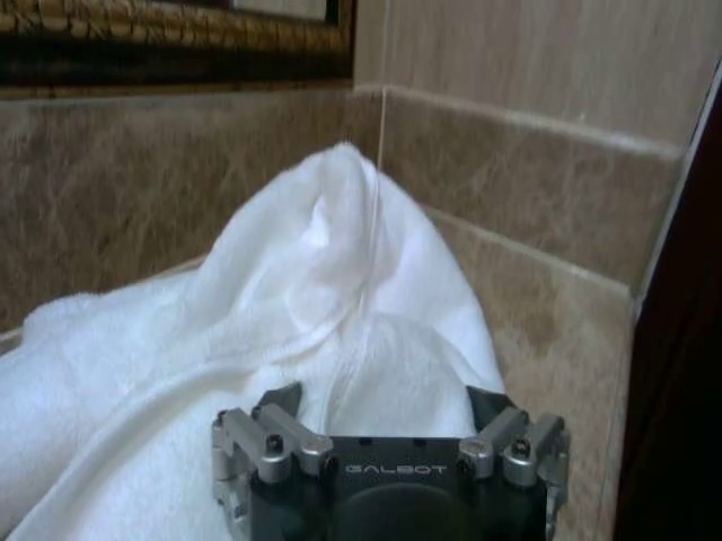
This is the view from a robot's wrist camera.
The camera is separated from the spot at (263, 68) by 34.9 centimetres.
